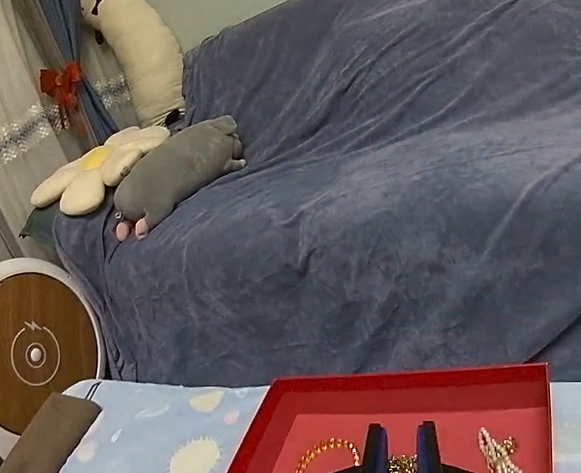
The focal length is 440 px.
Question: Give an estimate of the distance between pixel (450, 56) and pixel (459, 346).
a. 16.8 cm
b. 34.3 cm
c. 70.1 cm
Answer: c

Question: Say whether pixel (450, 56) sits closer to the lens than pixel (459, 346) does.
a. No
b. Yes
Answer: a

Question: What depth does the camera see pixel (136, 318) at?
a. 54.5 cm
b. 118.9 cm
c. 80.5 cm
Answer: b

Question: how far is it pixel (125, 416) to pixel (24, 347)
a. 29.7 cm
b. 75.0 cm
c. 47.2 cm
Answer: b

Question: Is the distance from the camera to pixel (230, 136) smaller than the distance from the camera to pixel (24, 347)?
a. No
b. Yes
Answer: a

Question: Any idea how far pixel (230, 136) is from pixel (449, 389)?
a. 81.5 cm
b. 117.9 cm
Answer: b

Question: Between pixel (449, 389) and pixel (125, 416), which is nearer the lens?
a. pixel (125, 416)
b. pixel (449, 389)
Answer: b

